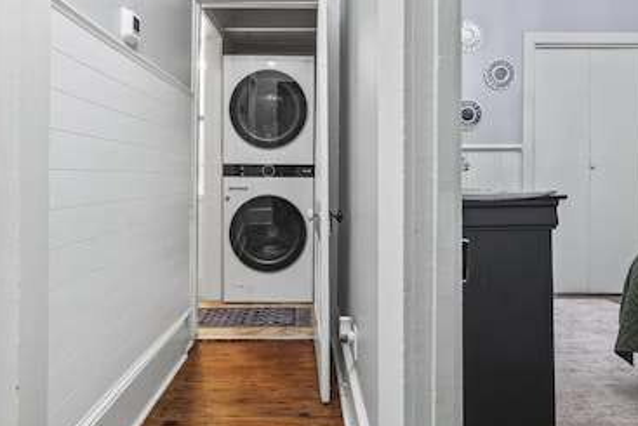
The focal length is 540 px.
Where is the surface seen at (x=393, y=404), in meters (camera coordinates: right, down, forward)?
(0.15, 0.38, 1.12)

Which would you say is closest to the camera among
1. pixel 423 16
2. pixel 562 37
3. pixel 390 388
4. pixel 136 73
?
pixel 423 16

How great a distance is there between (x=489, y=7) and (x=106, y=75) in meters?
3.61

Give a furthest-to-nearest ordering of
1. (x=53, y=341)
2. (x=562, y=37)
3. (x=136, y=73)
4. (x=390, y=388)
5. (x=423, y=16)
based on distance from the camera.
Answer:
1. (x=562, y=37)
2. (x=136, y=73)
3. (x=53, y=341)
4. (x=390, y=388)
5. (x=423, y=16)

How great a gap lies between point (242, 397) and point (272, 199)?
73.0 inches

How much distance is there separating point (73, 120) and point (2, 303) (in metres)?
0.55

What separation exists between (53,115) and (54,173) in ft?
0.50

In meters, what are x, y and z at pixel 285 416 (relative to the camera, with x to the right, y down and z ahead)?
(-0.13, 0.81, 2.24)

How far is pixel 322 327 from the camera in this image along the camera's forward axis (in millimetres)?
2336

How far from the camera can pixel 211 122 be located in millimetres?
4069

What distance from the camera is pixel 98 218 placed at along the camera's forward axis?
1.73 m

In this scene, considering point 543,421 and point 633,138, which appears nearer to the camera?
point 543,421

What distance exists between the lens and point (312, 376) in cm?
268

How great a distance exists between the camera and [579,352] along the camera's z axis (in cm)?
309

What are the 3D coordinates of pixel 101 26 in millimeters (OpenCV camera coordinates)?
(-702, -602, 1697)

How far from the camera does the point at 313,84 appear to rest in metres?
3.95

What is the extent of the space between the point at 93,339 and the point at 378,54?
4.00 ft

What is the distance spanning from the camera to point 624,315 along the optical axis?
8.02ft

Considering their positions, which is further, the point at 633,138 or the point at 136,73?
the point at 633,138

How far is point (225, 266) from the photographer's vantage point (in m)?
4.05

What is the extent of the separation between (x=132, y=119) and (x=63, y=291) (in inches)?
31.1

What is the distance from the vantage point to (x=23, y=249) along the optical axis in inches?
49.5

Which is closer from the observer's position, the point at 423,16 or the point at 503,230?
the point at 423,16
